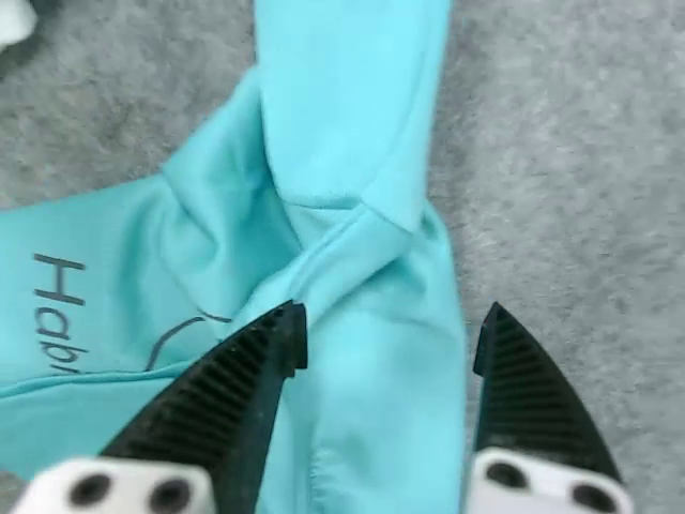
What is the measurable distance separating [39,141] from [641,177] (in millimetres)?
226

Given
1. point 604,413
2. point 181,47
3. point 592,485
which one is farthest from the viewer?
point 604,413

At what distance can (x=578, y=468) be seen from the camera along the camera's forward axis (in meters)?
0.08

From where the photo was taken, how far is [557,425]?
0.288 ft

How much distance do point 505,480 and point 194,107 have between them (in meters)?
0.15

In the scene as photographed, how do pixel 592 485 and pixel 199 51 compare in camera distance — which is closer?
pixel 592 485

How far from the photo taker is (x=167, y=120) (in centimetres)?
17.7

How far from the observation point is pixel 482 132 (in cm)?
18.1

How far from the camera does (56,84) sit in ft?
0.56

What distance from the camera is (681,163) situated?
0.615ft

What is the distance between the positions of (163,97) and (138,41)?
0.065 ft

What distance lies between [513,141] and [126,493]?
6.53 inches

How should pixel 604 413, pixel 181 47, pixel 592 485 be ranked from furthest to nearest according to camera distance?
pixel 604 413 → pixel 181 47 → pixel 592 485

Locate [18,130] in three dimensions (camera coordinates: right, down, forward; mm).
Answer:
(-115, -43, 176)

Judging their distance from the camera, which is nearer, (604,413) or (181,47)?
(181,47)

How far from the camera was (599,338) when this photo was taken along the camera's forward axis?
20.6 cm

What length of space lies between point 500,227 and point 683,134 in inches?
3.00

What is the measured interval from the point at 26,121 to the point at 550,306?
213mm

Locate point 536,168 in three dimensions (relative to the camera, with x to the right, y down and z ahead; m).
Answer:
(0.076, -0.031, 0.186)

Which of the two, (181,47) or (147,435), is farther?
(181,47)

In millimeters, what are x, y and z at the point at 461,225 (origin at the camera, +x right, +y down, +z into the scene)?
(49, -10, 192)

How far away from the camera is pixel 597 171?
0.615 feet

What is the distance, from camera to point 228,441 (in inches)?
3.35
